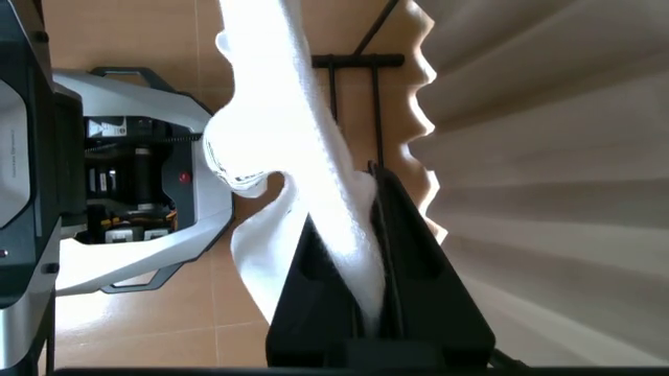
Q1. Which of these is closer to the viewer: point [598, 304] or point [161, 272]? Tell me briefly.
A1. Point [598, 304], it seems.

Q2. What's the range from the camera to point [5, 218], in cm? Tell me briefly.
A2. About 29.6 cm.

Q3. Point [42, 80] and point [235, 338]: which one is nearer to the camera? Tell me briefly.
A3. Closer: point [42, 80]

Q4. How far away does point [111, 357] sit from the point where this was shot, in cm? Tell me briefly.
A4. Point [111, 357] sits about 103.1 cm away.

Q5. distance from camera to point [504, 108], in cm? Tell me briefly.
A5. Point [504, 108] sits about 90.4 cm away.

